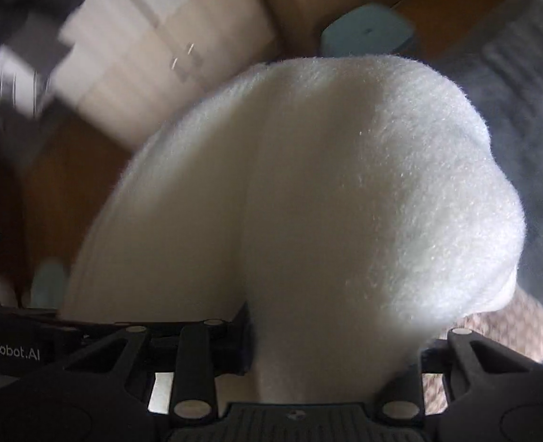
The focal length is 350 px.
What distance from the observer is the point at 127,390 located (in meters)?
0.065

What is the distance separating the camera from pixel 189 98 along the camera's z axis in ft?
3.998

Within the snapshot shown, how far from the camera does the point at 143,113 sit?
1.153 meters

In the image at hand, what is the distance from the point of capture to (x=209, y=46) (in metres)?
1.089

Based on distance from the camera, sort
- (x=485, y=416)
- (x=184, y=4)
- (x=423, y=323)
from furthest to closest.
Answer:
(x=184, y=4)
(x=423, y=323)
(x=485, y=416)

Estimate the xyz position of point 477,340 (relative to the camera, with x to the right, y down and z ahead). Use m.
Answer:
(0.055, 0.032, 0.080)

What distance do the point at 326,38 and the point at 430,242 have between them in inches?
45.86

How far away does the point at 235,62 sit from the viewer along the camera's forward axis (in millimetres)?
1204

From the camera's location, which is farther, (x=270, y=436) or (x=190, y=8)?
(x=190, y=8)

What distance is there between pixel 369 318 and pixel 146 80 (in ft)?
3.864

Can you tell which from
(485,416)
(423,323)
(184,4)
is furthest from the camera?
(184,4)

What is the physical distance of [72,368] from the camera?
0.072 metres

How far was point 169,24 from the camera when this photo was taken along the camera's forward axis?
0.940 metres

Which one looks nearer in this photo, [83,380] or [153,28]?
[83,380]

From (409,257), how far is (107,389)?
74 millimetres

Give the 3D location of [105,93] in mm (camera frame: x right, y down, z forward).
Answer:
(-537, -410, 1000)

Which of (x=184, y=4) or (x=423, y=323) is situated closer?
(x=423, y=323)

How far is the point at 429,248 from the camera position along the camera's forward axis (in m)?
0.078

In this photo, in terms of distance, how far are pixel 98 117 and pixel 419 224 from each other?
3.962ft

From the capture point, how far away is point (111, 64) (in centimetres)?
93.4

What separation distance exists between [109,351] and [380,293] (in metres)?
0.071

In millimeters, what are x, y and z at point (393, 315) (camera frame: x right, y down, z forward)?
(28, 22, 77)
